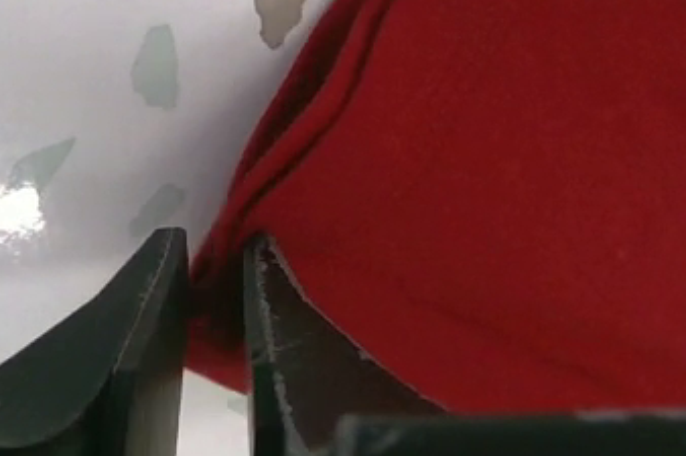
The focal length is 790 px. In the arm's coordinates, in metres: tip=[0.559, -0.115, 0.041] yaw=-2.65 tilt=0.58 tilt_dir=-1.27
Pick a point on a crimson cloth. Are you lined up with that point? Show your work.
Crimson cloth: at (565, 159)
Spot straight below the gripper: (204, 202)
Gap right in the picture ≈ 0.078 m
Gap up in the picture ≈ 0.008 m
Picture right, in the arm's axes = (cos(yaw), sin(yaw)) = (cos(-2.65), sin(-2.65)) = (-0.882, -0.472)
Picture up, in the arm's axes = (-sin(yaw), cos(yaw)) = (0.472, -0.882)
Move = gap right × picture right + gap up × picture up = 0.078 × (-0.882, -0.472) + 0.008 × (0.472, -0.882) = (-0.065, -0.044) m
Target = tip + move = (0.559, -0.115) + (-0.065, -0.044) = (0.494, -0.159) m
Length of the move = √((-0.065)² + (-0.044)²) = 0.078 m
Lined up (within 0.02 m)? 0.078 ≥ 0.02, so no
